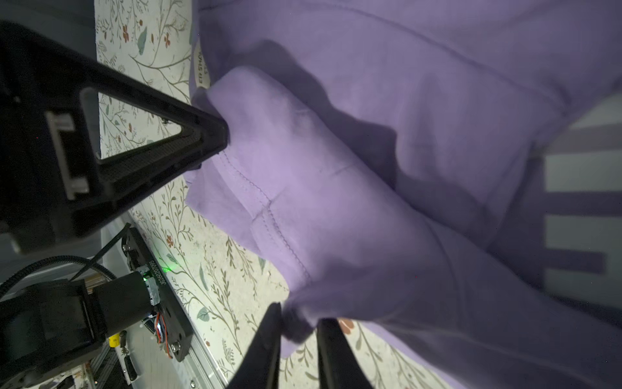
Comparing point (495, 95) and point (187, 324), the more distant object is point (187, 324).
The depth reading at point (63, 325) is 22 centimeters.
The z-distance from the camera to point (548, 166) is 7 centimeters.
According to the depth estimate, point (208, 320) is 24 centimeters from the camera.
